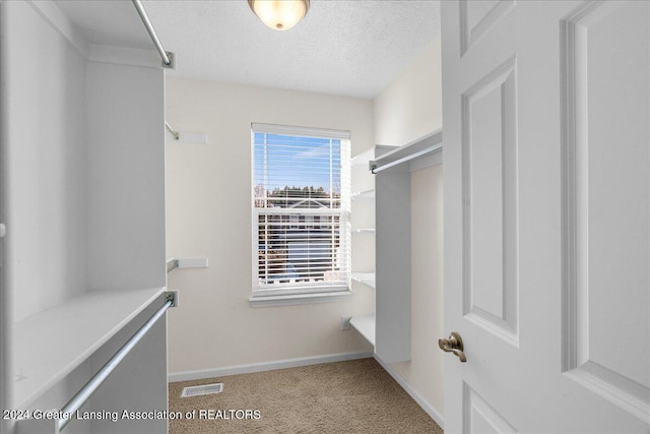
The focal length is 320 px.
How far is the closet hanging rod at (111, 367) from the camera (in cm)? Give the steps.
Edge pixels: (172, 295), (58, 424)
True size ≈ 42.8 cm
Apparent size = √((172 − 58)² + (424 − 295)²) = 172 px
Distance from the camera = focal length × true size ÷ apparent size = 320 × 42.8 ÷ 172 = 79.6 cm
